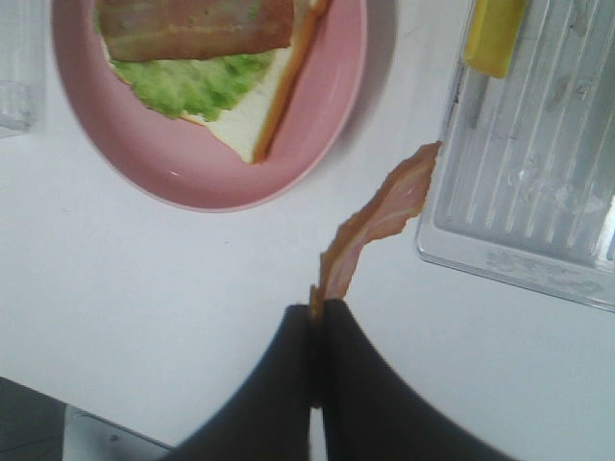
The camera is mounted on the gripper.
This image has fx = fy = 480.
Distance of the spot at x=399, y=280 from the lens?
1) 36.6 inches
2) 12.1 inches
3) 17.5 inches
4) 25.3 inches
2

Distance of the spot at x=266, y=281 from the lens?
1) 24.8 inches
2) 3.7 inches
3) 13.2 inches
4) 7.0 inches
3

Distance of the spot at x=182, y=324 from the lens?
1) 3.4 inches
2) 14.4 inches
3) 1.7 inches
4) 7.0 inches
2

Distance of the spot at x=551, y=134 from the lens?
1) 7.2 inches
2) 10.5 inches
2

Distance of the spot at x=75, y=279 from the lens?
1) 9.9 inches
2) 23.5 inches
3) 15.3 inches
3

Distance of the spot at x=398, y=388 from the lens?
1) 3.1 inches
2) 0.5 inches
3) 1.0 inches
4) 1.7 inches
1

